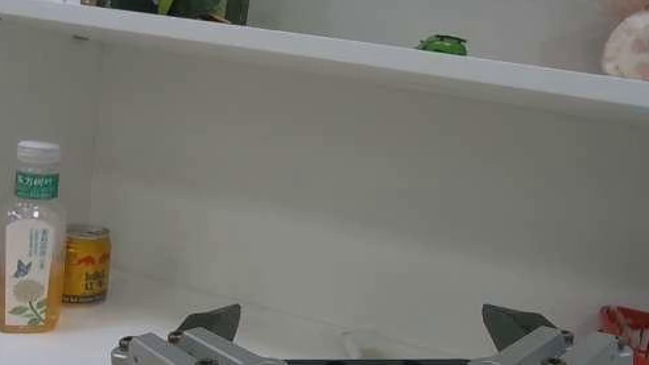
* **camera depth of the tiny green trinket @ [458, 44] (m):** 0.45
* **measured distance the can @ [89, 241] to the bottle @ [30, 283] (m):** 0.09
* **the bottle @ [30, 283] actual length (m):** 0.20
